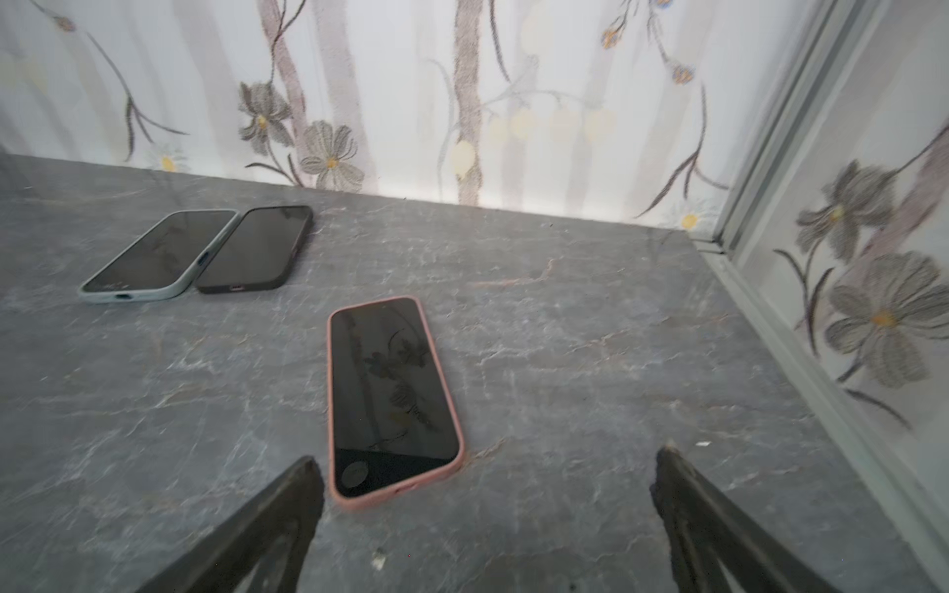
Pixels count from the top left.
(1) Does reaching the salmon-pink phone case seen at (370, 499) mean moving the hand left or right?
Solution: My answer: left.
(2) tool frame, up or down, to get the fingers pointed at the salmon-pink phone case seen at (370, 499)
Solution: The gripper should go down.
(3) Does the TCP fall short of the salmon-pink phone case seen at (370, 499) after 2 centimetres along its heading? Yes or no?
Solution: yes
